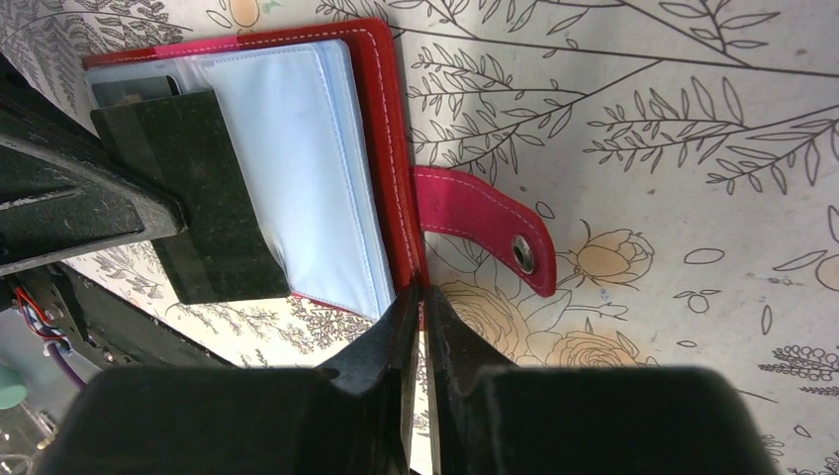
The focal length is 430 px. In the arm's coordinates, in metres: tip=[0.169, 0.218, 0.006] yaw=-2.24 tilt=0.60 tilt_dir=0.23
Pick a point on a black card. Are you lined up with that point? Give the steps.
Black card: at (164, 138)
Where the gripper would land if it went straight down: (426, 289)
Offset right in the picture ≈ -0.098 m
Offset up in the picture ≈ 0.048 m
Picture right, in the arm's axes = (cos(yaw), sin(yaw)) = (cos(-2.24), sin(-2.24)) = (-0.620, -0.784)
Picture up, in the arm's axes = (-sin(yaw), cos(yaw)) = (0.784, -0.620)
Move = offset right × picture right + offset up × picture up = -0.098 × (-0.620, -0.784) + 0.048 × (0.784, -0.620) = (0.098, 0.047) m
Goal = tip + move = (0.169, 0.218) + (0.098, 0.047) = (0.267, 0.265) m
Length of the move = √(0.098² + 0.047²) = 0.109 m
Lined up (within 0.02 m)? 0.109 ≥ 0.02, so no
